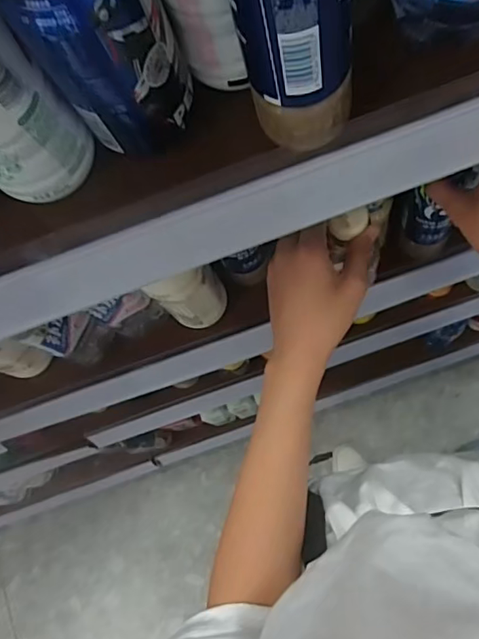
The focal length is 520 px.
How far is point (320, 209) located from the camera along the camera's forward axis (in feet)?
1.121

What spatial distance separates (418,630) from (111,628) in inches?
58.68

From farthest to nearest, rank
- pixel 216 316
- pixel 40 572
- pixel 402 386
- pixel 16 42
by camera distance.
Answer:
pixel 40 572 > pixel 402 386 > pixel 216 316 > pixel 16 42

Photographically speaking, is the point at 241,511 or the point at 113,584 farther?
the point at 113,584

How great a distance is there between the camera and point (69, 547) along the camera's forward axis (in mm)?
1479

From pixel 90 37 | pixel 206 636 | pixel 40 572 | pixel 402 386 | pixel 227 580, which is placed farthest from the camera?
pixel 40 572

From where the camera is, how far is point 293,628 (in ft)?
0.845

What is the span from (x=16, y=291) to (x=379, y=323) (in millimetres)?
659

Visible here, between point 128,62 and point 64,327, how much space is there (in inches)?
13.04

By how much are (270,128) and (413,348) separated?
109.7cm

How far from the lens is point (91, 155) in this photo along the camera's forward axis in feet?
1.082

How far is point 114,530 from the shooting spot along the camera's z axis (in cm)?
146.1

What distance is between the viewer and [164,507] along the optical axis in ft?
4.710

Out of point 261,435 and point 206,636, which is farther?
point 261,435

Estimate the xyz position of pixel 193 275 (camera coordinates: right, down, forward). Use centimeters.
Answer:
(-4.1, -3.8, 51.2)

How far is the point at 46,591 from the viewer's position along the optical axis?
57.90 inches

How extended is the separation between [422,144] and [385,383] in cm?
106.6

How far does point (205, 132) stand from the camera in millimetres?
322

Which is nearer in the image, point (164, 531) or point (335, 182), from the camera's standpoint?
point (335, 182)

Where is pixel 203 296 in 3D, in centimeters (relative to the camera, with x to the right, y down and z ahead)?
(-3.5, -2.1, 55.5)

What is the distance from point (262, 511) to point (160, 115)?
0.265m

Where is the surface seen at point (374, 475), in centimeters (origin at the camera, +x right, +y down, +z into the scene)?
(11.6, 13.4, 42.3)

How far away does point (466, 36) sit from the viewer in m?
0.314
